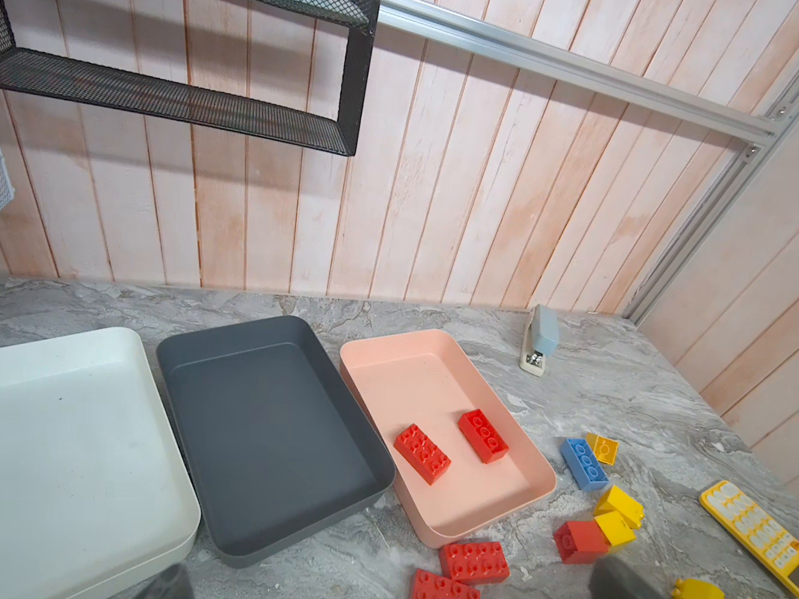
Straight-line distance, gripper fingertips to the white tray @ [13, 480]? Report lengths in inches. about 17.3 inches
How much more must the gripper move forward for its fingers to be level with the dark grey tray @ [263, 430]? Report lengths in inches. about 12.5 inches
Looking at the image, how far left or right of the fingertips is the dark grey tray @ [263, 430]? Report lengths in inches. left by 5.6 inches
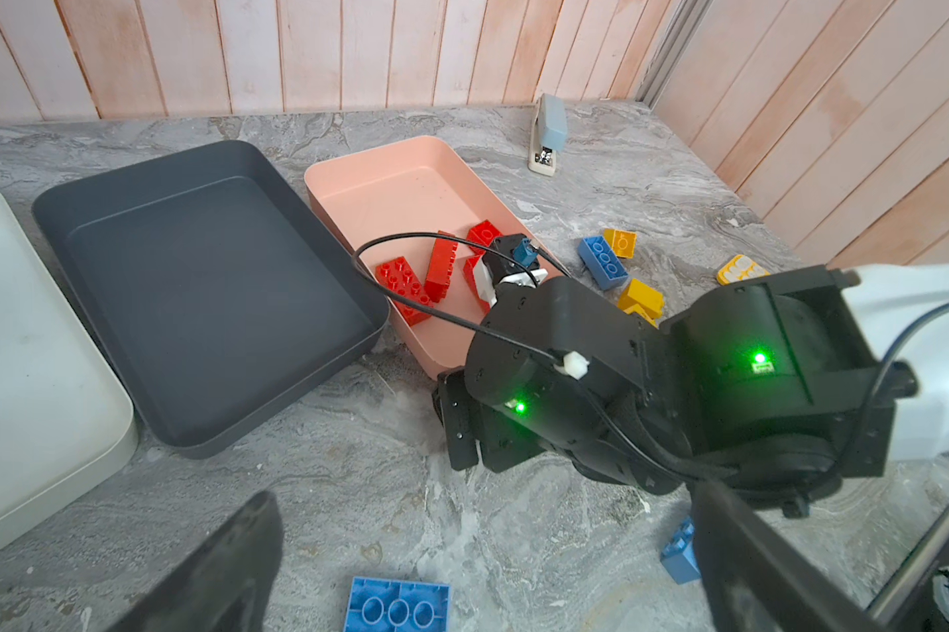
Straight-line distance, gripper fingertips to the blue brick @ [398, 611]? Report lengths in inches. about 10.0 inches
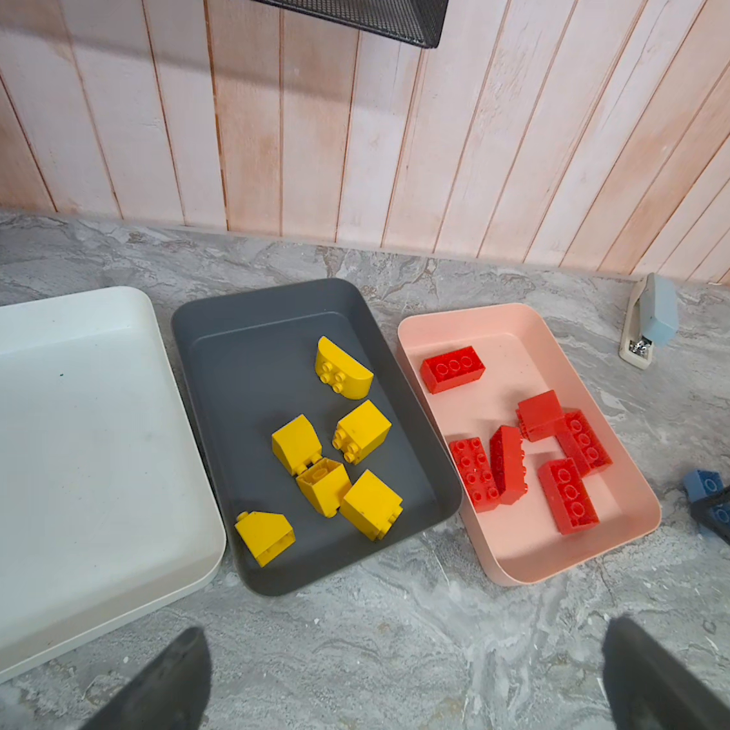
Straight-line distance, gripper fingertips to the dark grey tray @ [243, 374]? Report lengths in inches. about 14.8 inches
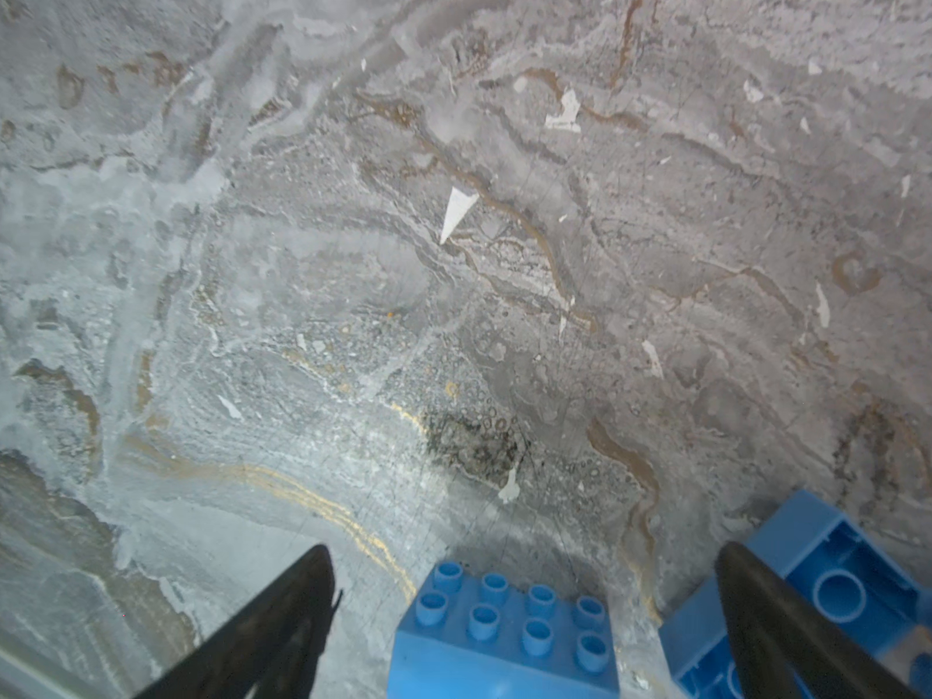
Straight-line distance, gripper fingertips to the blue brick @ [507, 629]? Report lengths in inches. about 1.5 inches
